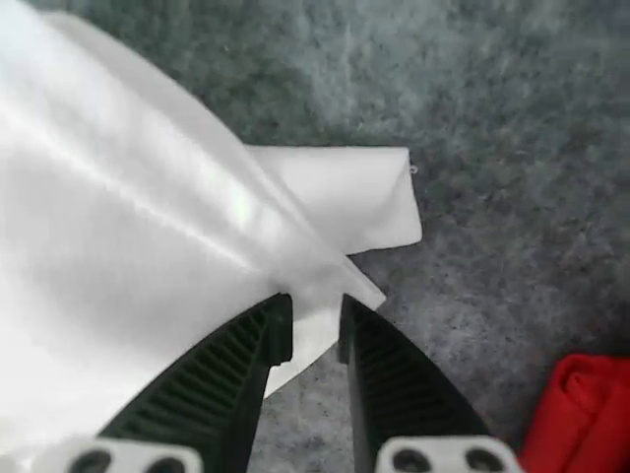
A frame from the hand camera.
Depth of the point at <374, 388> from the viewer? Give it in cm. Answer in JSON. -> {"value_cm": 9.3}
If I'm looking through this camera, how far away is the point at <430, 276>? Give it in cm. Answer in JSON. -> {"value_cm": 12.5}
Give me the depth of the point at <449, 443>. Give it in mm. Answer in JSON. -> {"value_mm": 75}
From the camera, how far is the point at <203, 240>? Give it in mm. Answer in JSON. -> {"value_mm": 113}
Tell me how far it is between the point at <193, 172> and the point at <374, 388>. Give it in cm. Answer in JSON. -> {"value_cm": 6.3}
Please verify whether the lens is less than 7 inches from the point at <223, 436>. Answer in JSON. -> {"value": true}
